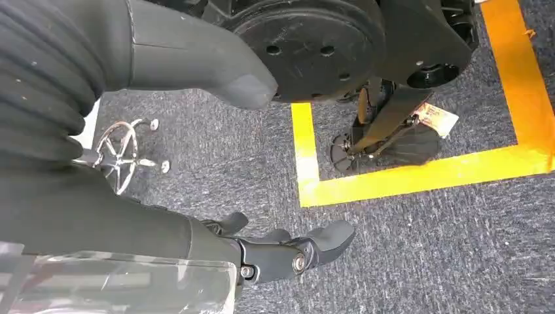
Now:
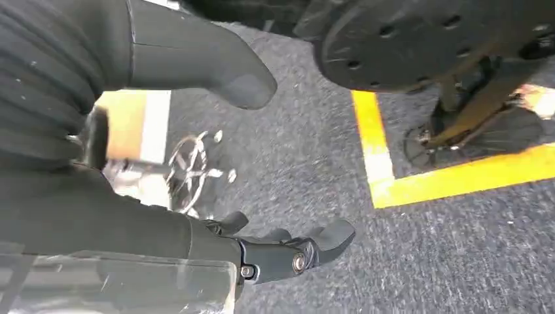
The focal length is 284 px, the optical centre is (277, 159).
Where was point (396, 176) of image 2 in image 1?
[322, 178]
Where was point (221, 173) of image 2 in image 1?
[154, 163]
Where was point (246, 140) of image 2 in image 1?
[183, 131]
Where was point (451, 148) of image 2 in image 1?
[368, 156]
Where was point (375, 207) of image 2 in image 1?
[301, 206]
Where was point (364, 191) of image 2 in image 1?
[292, 190]
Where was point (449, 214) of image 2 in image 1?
[363, 215]
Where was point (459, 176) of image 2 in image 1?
[373, 181]
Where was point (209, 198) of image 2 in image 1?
[140, 188]
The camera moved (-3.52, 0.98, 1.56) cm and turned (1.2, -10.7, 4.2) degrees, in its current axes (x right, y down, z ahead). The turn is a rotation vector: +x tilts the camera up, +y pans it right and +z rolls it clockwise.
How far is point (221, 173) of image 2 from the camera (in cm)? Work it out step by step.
In image 1: (154, 163)
Lens distortion: small
Corrected for the turn = (154, 163) rotated by (-1.2, 10.7, -4.2) degrees = (214, 175)
Disparity in x = 214 - 221 = -7 px, too small to triangulate
Estimated depth ~ 112.8 cm
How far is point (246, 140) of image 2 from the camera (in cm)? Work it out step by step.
In image 1: (183, 131)
Lens distortion: small
Corrected for the turn = (183, 131) rotated by (-1.2, 10.7, -4.2) degrees = (238, 143)
Disparity in x = 238 - 246 = -8 px, too small to triangulate
Estimated depth ~ 109.7 cm
